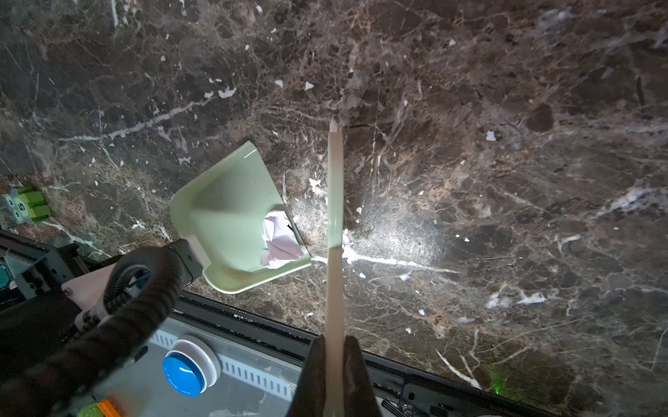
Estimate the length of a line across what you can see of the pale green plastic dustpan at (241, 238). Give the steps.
Real span ≈ 13.6 cm
Edge pixels: (207, 170), (263, 282)
Span in pixels = √((263 − 207)² + (282 − 170)²) = 125 px
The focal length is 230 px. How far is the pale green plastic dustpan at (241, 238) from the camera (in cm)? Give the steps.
Distance from the camera = focal length × real span / span in pixels = 230 × 13.6 / 125 = 25.0 cm
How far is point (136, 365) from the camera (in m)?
0.454
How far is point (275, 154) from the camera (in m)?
0.232
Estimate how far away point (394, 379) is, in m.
0.270
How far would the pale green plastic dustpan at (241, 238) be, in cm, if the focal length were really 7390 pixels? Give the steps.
Distance from the camera = focal length × real span / span in pixels = 7390 × 13.6 / 125 = 804.0 cm
